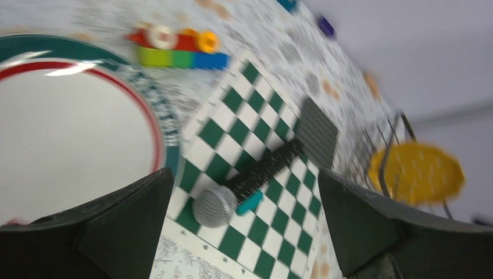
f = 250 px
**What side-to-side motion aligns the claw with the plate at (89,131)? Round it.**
Left 15 centimeters.

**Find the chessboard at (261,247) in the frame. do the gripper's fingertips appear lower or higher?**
Higher.

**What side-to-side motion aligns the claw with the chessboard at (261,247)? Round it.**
Right 2 centimeters.

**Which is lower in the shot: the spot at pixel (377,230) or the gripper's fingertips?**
The spot at pixel (377,230).

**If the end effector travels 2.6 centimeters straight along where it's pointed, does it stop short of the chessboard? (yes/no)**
Yes.

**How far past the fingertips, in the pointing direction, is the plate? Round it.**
Around 8 centimeters.

